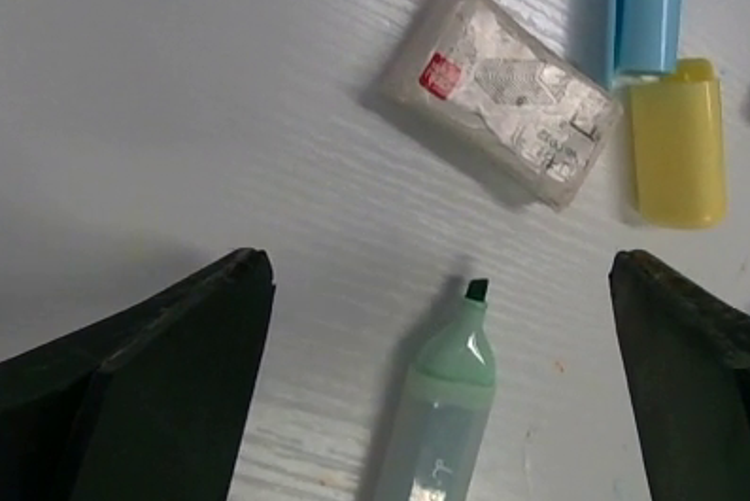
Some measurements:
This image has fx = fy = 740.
- What's the depth of the yellow stub at pixel <677, 106> in this frame?
(A) 0.78 metres
(B) 0.19 metres
(C) 1.57 metres
(D) 0.39 metres
- B
- Left of the end effector or right of it, where's the yellow stub at pixel <677, 106>?
(A) right
(B) left
- A
